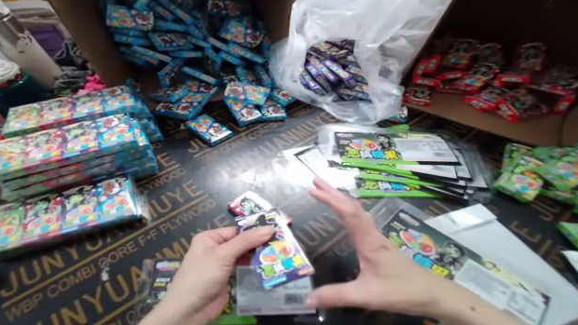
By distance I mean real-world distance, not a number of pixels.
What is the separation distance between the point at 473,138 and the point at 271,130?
361mm

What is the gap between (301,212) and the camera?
1.473ft

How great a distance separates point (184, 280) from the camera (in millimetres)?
259

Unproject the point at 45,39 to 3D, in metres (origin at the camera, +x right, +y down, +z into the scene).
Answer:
(-0.508, -0.338, 0.505)

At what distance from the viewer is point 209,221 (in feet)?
1.389

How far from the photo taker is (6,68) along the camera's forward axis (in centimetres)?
41.4

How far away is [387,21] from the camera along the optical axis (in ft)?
1.435

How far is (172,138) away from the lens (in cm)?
50.8

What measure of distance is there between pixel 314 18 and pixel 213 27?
0.210m

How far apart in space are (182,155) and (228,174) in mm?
96

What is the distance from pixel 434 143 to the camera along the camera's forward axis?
21.27 inches

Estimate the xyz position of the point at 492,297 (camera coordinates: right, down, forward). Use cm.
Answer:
(22.9, 20.1, 40.9)

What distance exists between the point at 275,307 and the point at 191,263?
142 mm

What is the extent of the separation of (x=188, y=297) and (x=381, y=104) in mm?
469

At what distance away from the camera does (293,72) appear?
0.503 metres

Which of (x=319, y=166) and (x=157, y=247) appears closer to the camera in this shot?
(x=157, y=247)

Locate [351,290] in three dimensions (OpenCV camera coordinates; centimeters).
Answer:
(4.6, 13.2, 26.5)

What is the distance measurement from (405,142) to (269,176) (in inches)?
9.83

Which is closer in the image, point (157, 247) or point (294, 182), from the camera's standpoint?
point (157, 247)

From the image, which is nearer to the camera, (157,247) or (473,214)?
(157,247)

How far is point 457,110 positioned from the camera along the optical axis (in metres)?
0.609
